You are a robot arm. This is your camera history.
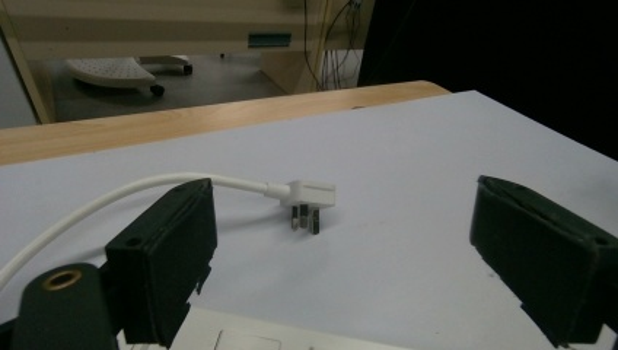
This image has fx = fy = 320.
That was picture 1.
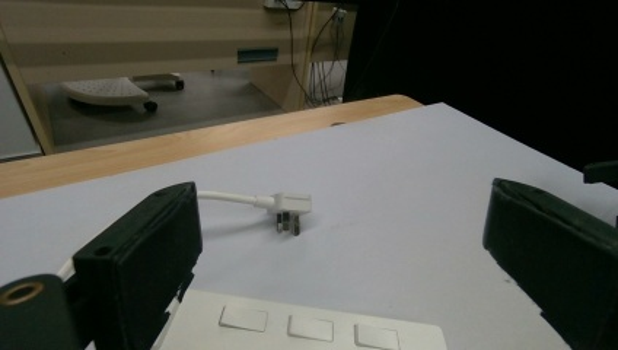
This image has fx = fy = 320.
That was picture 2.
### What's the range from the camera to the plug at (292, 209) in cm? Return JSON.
{"answer_cm": 28.8}

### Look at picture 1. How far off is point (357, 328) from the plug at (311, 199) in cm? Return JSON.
{"answer_cm": 8.9}

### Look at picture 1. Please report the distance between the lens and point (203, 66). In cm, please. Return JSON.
{"answer_cm": 202.9}

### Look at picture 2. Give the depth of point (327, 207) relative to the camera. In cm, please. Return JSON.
{"answer_cm": 34.1}

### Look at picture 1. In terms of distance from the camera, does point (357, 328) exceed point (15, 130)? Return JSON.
{"answer": false}

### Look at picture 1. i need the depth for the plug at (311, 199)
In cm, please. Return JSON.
{"answer_cm": 22.8}

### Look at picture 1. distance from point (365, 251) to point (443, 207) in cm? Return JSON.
{"answer_cm": 10.4}

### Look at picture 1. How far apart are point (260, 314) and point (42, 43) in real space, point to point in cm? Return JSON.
{"answer_cm": 130.8}

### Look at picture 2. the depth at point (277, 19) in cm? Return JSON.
{"answer_cm": 144.4}

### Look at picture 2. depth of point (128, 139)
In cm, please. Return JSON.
{"answer_cm": 145.2}

